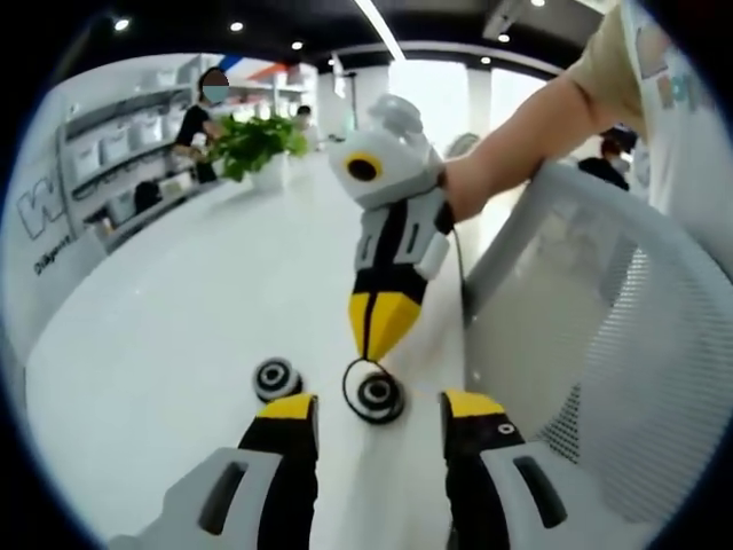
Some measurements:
(1) From the camera, how far is the spot at (196, 442) (mm)?
Solution: 134 mm.
(2) Which has the lower depth value, the spot at (268, 97) or the spot at (347, 387)?
Solution: The spot at (347, 387).
(3) Any idea how far the spot at (345, 430) is from the spot at (247, 425) (mm)?
Solution: 84 mm.
